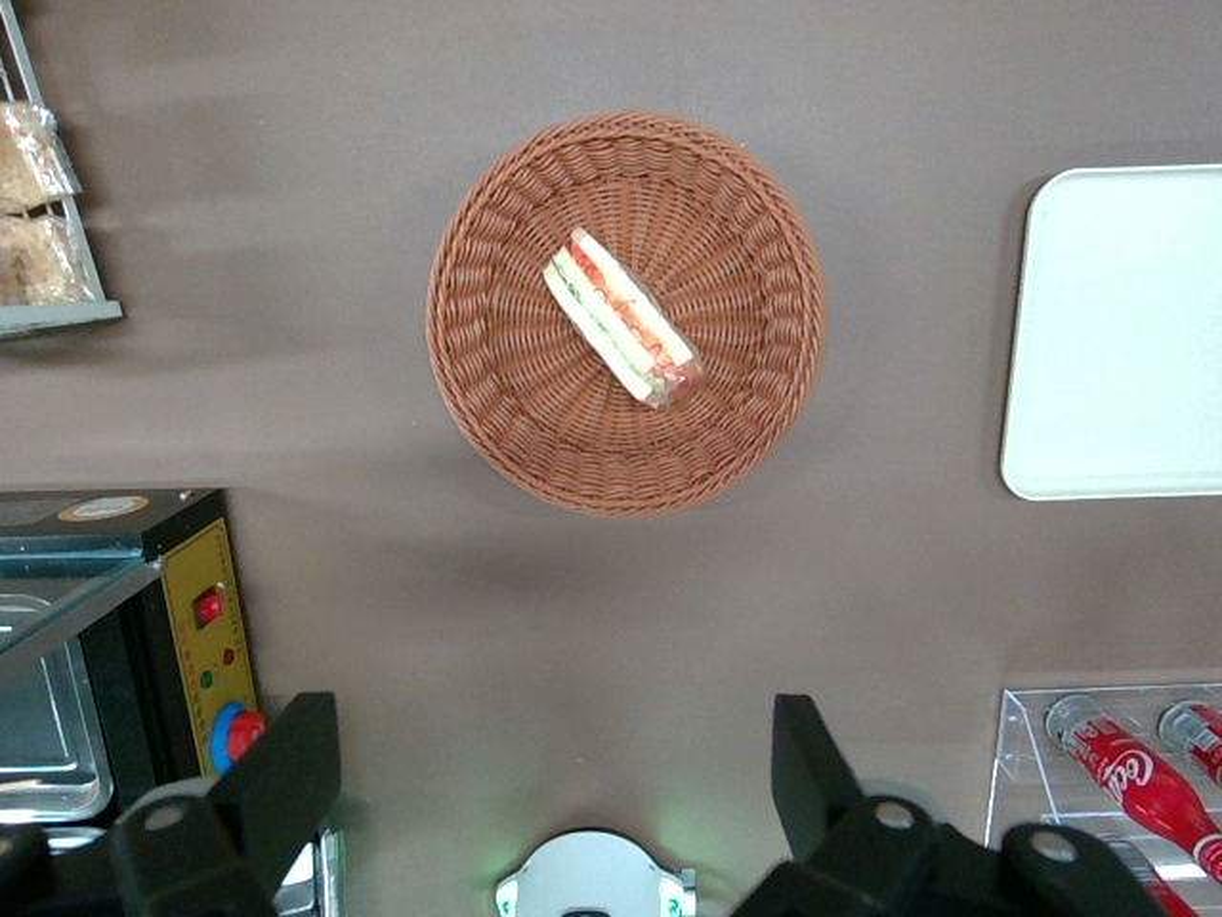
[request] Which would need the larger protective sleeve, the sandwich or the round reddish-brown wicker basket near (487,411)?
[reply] the round reddish-brown wicker basket
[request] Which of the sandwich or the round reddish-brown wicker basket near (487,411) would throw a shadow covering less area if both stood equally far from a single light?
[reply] the sandwich
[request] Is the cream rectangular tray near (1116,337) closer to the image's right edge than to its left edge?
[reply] yes
